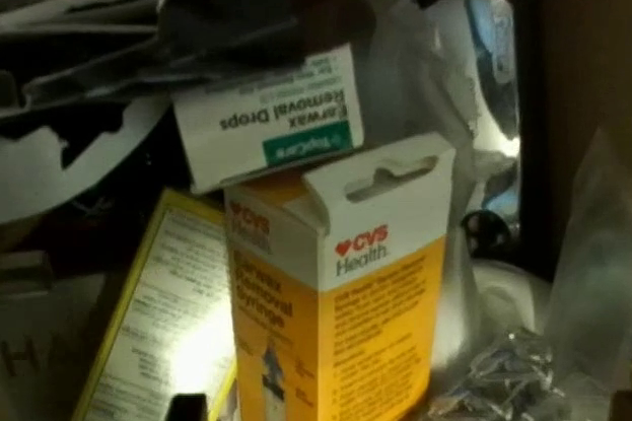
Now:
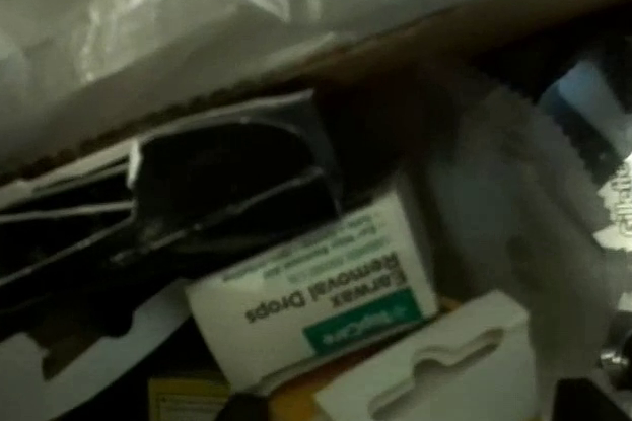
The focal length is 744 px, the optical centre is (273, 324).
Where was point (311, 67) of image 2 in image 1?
out of view
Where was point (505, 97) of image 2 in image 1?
[408, 7]
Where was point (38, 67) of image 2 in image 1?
out of view
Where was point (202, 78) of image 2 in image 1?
out of view
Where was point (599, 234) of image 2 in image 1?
[465, 113]
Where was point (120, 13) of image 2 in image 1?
out of view
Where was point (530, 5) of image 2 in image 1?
out of view
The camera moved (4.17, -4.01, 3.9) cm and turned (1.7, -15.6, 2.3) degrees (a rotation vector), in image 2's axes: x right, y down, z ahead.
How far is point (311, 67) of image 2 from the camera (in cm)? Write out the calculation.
Same point in image 1: out of view, so can't triangulate
Estimated depth ≈ 12.9 cm
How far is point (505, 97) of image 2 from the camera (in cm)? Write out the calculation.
Same point in image 1: (408, 7)
Lens distortion: small
Without the rotation = (408, 7) rotated by (-1.7, 15.6, -2.3) degrees = (616, -4)
Shift in x = 616 − 505 = 111 px
Pixels from centre = 616 − 273 = 343 px
Depth = (focal length × move right − pixels from centre × move ahead) ÷ shift = (744 × 4.17 − 343 × 3.9) ÷ 111 = (3102.48 − 1337.7) ÷ 111 = 1764.78 ÷ 111 = 15.9 cm
